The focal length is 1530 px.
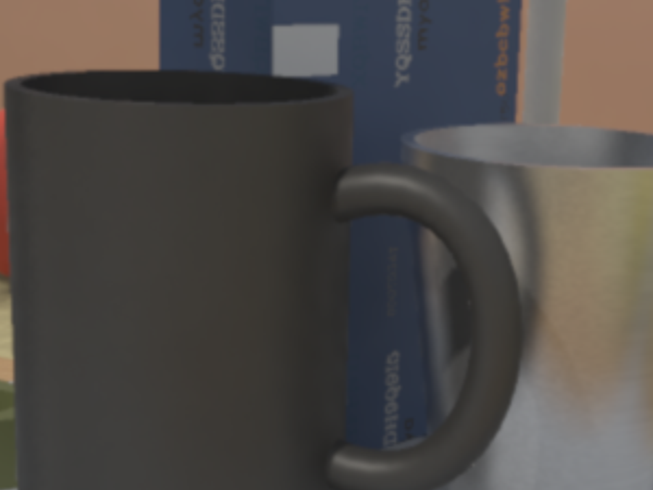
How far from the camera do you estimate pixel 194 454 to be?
281mm

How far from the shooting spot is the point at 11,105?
0.28m

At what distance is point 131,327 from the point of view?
0.906 feet

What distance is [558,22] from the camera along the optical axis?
46.2cm

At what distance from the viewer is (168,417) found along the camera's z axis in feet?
0.92

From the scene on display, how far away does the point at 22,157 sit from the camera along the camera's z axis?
28.4 cm

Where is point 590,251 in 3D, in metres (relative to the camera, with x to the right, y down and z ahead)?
(0.052, 0.001, 0.297)

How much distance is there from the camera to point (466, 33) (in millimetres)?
380

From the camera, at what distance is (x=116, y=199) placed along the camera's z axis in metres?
0.27
